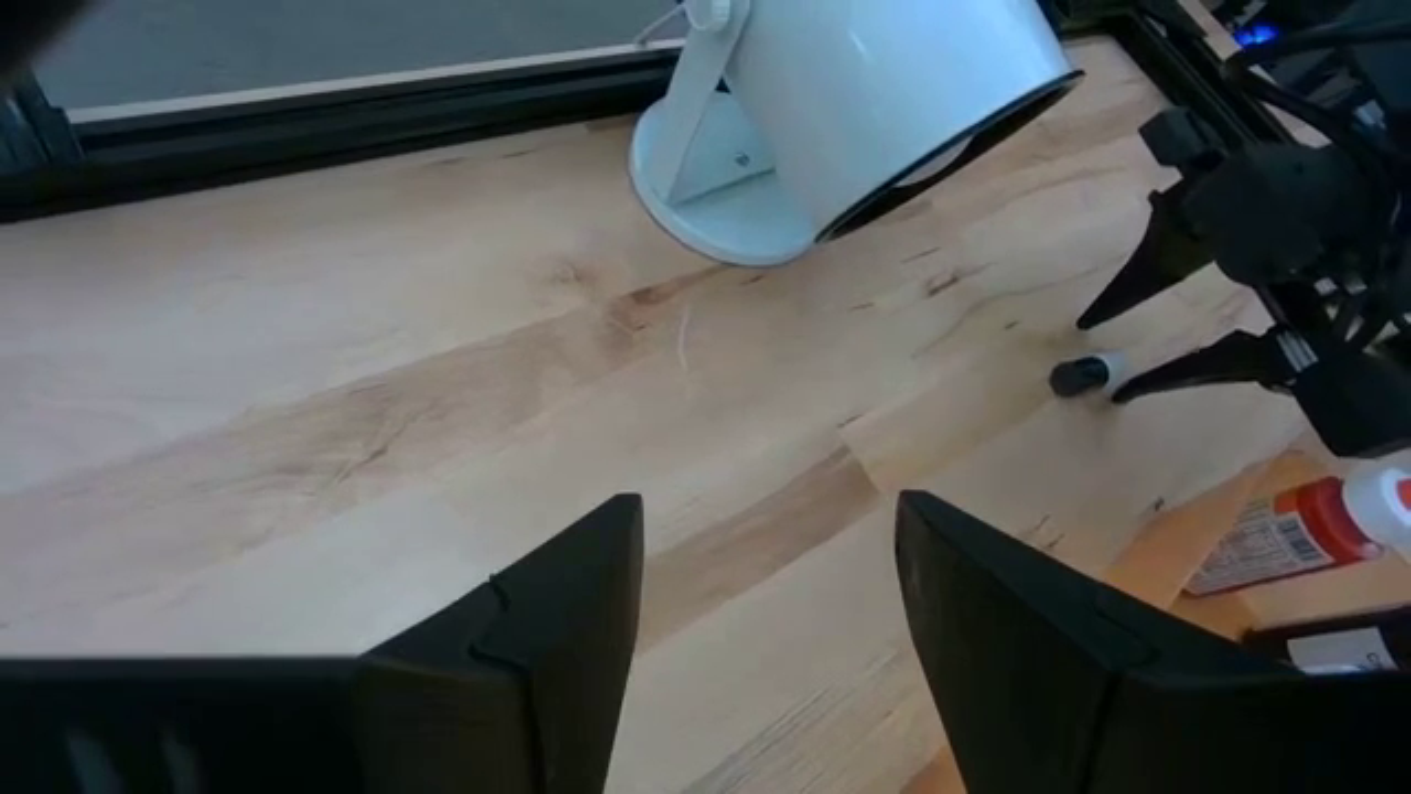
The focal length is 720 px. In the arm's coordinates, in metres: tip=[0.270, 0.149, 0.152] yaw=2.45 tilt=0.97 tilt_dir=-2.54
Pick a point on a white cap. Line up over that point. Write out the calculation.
White cap: at (1374, 488)
Going straight down, the gripper lands at: (563, 700)
Error right in the picture ≈ 0.283 m
Error up in the picture ≈ 0.077 m
Picture right, in the arm's axes = (cos(yaw), sin(yaw)) = (cos(2.45), sin(2.45)) = (-0.770, 0.638)
Picture up, in the arm's axes = (-sin(yaw), cos(yaw)) = (-0.638, -0.770)
Move = error right × picture right + error up × picture up = 0.283 × (-0.770, 0.638) + 0.077 × (-0.638, -0.770) = (-0.267, 0.121) m
Goal = tip + move = (0.270, 0.149) + (-0.267, 0.121) = (0.003, 0.270) m
Distance to move = √((-0.267)² + 0.121²) = 0.293 m
Lined up to begin with (within 0.02 m)? 0.293 ≥ 0.02, so no
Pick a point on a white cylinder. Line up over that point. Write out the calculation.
White cylinder: at (869, 80)
Going straight down, the gripper lands at: (563, 700)
Error right in the picture ≈ 0.050 m
Error up in the picture ≈ 0.166 m
Picture right, in the arm's axes = (cos(yaw), sin(yaw)) = (cos(2.45), sin(2.45)) = (-0.770, 0.638)
Picture up, in the arm's axes = (-sin(yaw), cos(yaw)) = (-0.638, -0.770)
Move = error right × picture right + error up × picture up = 0.050 × (-0.770, 0.638) + 0.166 × (-0.638, -0.770) = (-0.144, -0.096) m
Goal = tip + move = (0.270, 0.149) + (-0.144, -0.096) = (0.126, 0.053) m
Distance to move = √((-0.144)² + (-0.096)²) = 0.173 m
Lined up to begin with (within 0.02 m)? 0.173 ≥ 0.02, so no
